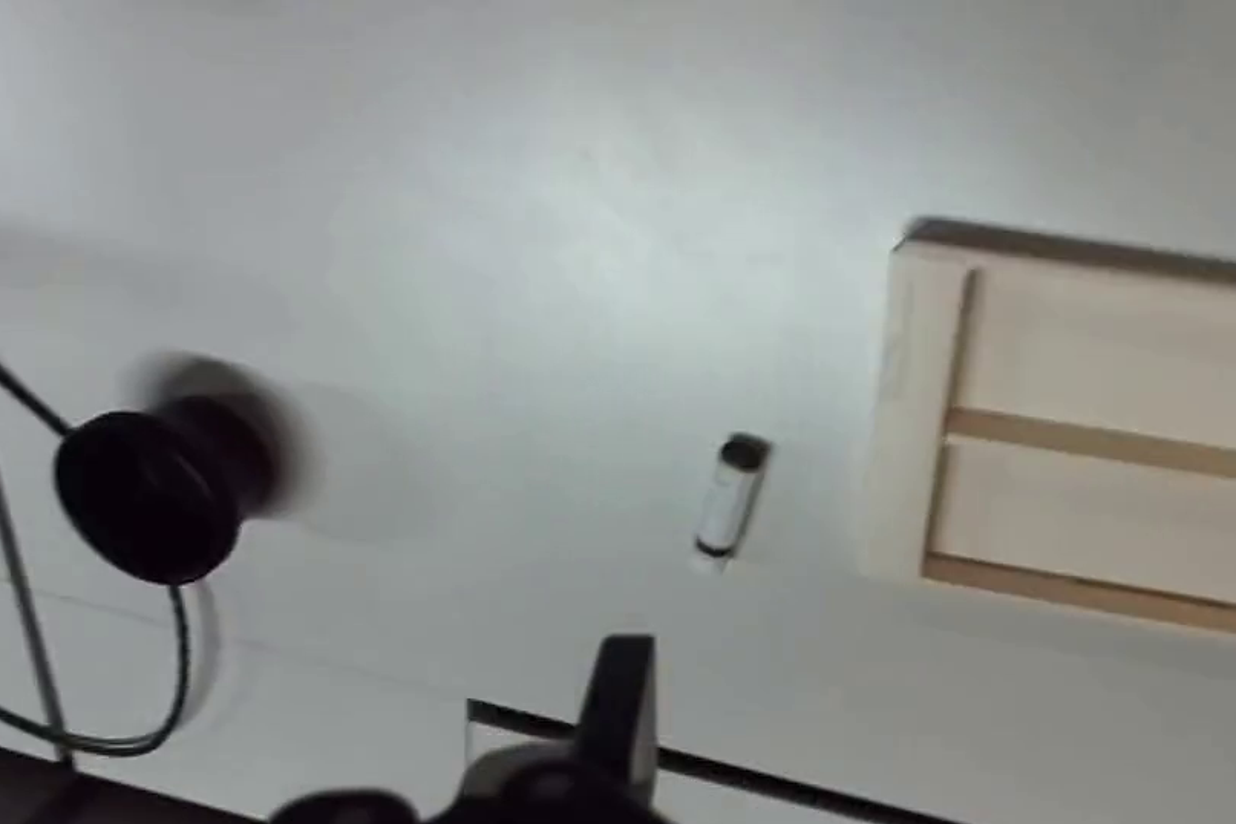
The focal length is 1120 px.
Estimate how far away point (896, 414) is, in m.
0.569
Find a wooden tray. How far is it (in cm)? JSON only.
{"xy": [1192, 446], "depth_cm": 56.1}
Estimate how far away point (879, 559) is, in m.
0.612
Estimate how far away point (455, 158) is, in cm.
56.8
